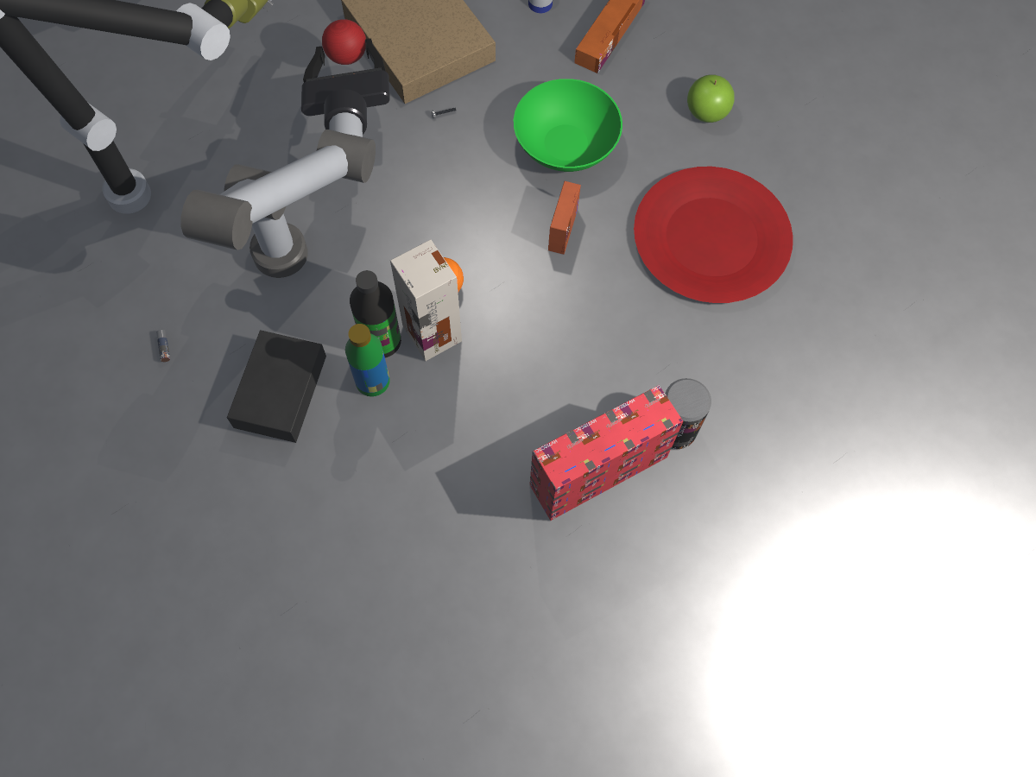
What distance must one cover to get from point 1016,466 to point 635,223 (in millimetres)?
689

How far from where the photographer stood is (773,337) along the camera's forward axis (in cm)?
162.3

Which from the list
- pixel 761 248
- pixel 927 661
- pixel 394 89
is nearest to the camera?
pixel 927 661

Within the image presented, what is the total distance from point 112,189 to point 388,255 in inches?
17.85

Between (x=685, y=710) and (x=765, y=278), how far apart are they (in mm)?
682

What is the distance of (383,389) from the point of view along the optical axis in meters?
1.569

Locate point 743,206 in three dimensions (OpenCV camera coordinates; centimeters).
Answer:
(37.4, -30.1, 171.2)

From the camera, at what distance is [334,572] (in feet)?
4.811

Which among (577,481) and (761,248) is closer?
(577,481)

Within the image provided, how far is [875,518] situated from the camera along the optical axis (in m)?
1.510

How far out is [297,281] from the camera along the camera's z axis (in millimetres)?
1650

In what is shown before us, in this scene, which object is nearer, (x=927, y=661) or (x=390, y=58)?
(x=927, y=661)

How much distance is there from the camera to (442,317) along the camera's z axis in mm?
1503

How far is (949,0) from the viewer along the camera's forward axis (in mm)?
1902

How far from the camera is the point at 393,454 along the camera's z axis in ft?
5.044

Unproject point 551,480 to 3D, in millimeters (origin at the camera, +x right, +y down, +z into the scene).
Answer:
(44, 122, 1367)

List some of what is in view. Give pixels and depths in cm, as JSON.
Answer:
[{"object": "battery", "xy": [163, 345], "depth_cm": 158.6}, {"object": "bottle", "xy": [375, 311], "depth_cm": 146.9}]

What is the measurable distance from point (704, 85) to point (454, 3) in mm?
464
